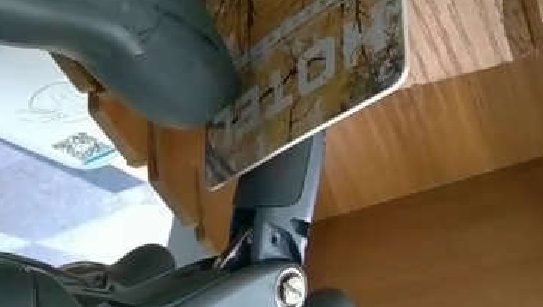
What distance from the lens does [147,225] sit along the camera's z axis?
7.780 feet

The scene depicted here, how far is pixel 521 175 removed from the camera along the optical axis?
251 millimetres

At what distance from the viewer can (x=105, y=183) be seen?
2.03 m

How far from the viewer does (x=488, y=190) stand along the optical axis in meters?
0.25

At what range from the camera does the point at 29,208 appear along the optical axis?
2.12m
